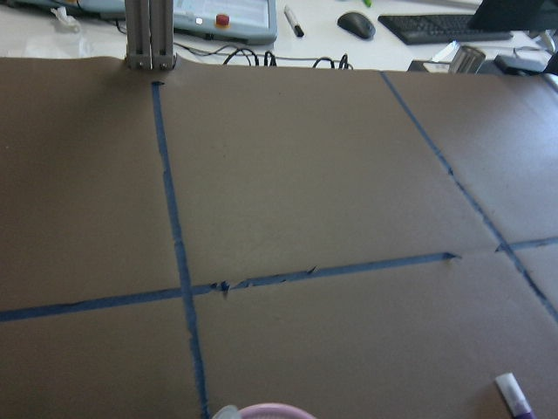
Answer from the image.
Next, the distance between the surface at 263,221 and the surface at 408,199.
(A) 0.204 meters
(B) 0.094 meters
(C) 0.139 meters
A
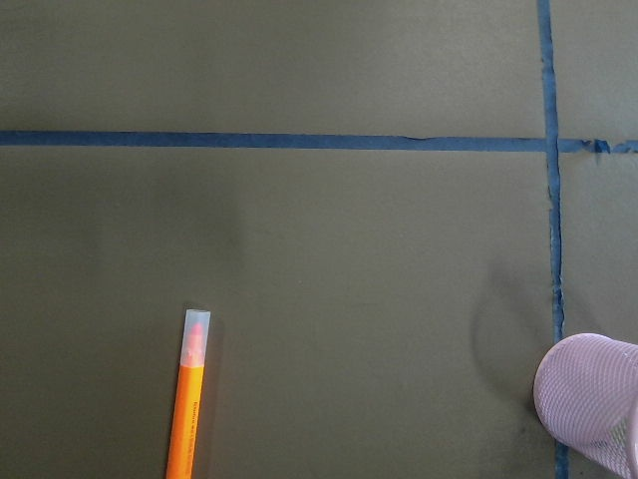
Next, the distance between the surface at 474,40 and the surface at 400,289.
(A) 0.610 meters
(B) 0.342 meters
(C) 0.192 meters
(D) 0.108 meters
C
